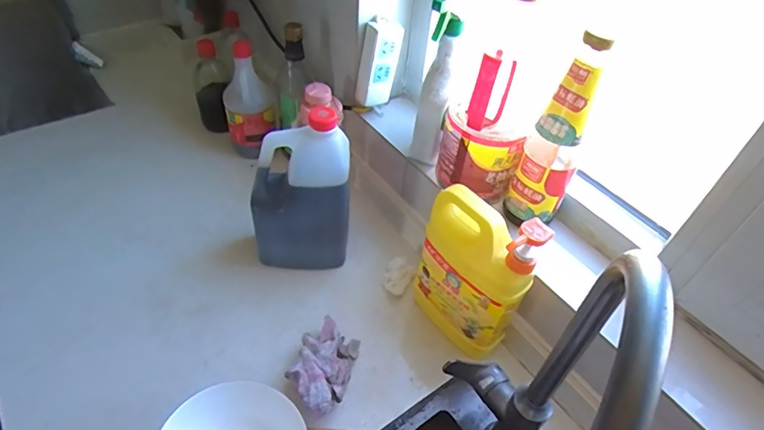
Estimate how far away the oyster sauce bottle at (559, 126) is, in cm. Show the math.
Edges: (593, 32), (519, 224)
True size ~ 24.8 cm
Size in the image = sqrt((593 - 519)**2 + (224 - 32)**2) = 206 px
Focal length ~ 480 px
Depth = focal length * true size / size in the image = 480 * 24.8 / 206 = 57.8 cm
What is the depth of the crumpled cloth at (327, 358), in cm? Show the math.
Edges: (335, 322), (300, 397)
True size ~ 10.4 cm
Size in the image = sqrt((335 - 300)**2 + (397 - 322)**2) = 83 px
Depth = focal length * true size / size in the image = 480 * 10.4 / 83 = 60.1 cm
